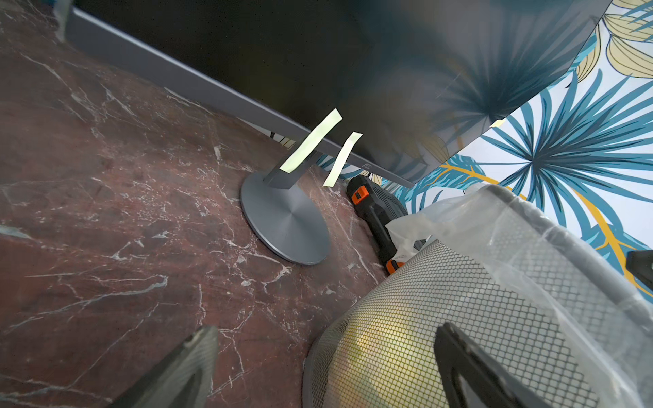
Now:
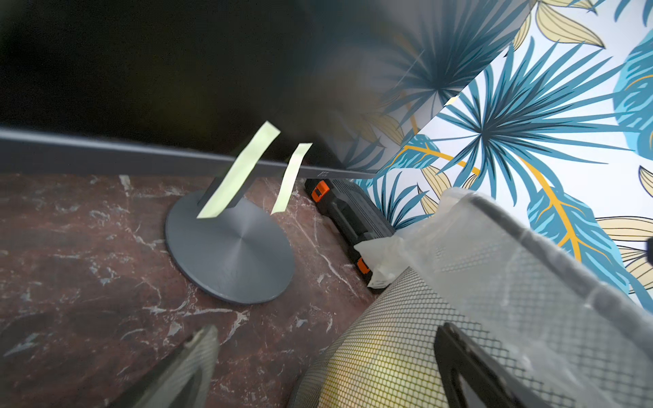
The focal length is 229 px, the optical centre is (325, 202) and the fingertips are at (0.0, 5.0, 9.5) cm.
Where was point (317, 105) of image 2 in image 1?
[368, 118]
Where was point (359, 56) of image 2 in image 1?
[412, 79]
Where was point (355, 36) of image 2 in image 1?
[411, 60]
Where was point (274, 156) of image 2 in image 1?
[334, 137]
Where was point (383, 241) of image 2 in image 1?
[410, 217]
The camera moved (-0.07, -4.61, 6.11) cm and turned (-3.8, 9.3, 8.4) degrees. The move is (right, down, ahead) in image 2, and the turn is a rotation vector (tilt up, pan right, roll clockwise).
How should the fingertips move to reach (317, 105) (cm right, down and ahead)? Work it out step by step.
In image 1: (368, 118)
Lens distortion: small, but non-square pixels can throw off triangulation
Depth ≈ 16.4 cm
Right of the camera ≈ -0.6 cm
Down from the camera ≈ -6.6 cm
Offset = (right, down, depth) - fingertips = (-0.6, -6.6, 16.4) - (0.0, 5.0, 9.5) = (-0.6, -11.6, 6.9) cm
Would closing now pinch that exact spot? no
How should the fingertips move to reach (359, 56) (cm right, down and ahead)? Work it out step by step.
In image 1: (412, 79)
Lens distortion: small
Corrected for the turn = (412, 79) rotated by (3.8, -9.3, -8.4) degrees = (355, 55)
Disparity in x = 355 - 359 = -4 px, too small to triangulate
Depth ≈ 15.3 cm
Right of the camera ≈ 2.2 cm
Down from the camera ≈ -9.2 cm
Offset = (right, down, depth) - fingertips = (2.2, -9.2, 15.3) - (0.0, 5.0, 9.5) = (2.2, -14.2, 5.8) cm
Would closing now pinch that exact spot? no
